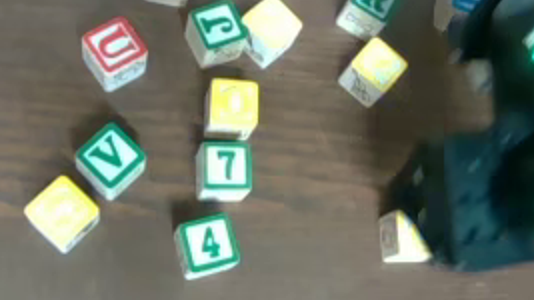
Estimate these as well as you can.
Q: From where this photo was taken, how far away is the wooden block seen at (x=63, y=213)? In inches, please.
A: roughly 14.3 in
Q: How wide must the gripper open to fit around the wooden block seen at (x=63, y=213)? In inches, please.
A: roughly 1.3 in
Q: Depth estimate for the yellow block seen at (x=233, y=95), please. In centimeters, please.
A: roughly 40.5 cm
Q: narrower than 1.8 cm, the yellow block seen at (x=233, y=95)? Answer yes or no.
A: no
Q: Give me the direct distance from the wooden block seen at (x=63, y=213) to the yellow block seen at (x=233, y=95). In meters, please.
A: roughly 0.124 m
